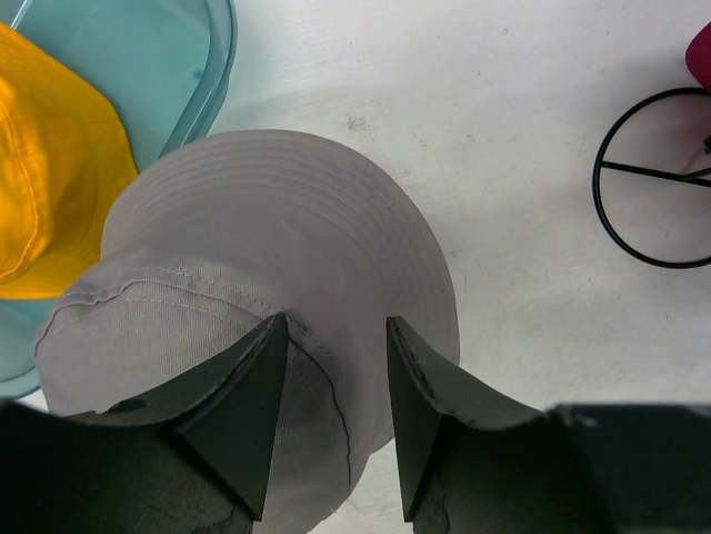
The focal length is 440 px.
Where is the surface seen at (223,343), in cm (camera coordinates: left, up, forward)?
(4.7, -2.6, 15.8)

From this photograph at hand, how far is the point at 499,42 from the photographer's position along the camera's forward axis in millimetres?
351

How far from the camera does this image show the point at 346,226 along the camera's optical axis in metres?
0.213

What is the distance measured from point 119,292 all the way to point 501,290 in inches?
11.62

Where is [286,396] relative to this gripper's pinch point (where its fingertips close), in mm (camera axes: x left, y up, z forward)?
(19, -28, 8)

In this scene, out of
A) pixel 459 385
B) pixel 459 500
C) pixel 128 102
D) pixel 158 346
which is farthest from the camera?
pixel 128 102

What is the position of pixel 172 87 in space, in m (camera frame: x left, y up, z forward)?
(0.153, 0.157, 0.369)

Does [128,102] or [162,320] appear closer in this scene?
[162,320]

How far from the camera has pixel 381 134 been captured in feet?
1.191

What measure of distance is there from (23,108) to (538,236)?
0.373m

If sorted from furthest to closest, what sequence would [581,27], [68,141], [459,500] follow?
[581,27], [68,141], [459,500]

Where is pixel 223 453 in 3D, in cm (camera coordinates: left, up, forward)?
(2.3, -3.2, 7.8)

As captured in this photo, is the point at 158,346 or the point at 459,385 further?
the point at 158,346

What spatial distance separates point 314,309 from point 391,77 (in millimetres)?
261

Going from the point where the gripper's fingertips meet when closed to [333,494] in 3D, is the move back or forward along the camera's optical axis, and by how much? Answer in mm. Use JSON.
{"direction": "forward", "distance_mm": 20}

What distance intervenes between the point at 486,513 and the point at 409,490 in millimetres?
48

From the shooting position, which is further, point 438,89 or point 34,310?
point 34,310

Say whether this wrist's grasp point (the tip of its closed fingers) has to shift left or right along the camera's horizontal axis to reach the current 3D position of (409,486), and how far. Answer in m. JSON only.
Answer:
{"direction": "right", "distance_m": 0.017}

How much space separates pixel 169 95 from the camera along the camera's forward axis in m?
0.369

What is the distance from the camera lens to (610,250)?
0.361 m

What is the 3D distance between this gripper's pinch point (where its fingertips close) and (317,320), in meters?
0.021

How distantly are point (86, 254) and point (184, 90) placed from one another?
0.157 meters

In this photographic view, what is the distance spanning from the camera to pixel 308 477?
0.163m

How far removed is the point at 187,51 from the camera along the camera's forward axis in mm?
365

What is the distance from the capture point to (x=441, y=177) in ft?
1.192

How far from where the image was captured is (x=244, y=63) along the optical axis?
36.4 centimetres

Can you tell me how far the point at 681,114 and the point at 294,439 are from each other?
1.283 feet
